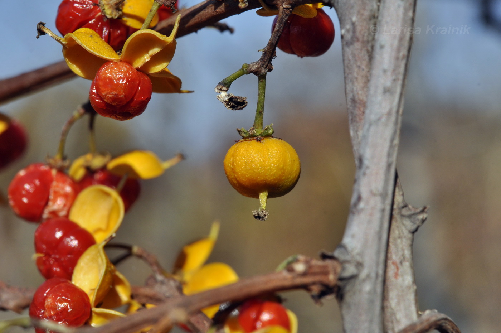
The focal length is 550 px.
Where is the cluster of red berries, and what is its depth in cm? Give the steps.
Pixel: (59, 235)
Edges: (56, 169), (61, 322)
Size in the image = √((61 − 56)² + (322 − 169)²) = 153 px
Real size ≈ 1.7 cm
Distance = focal length × real size / size in the image = 550 × 1.7 / 153 = 6.1 cm
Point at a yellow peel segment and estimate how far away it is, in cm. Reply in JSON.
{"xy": [141, 164], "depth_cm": 6.7}
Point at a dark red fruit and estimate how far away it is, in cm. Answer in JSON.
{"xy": [41, 193], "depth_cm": 6.7}
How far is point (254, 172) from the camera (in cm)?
4.7
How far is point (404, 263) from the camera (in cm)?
4.3
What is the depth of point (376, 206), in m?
0.04
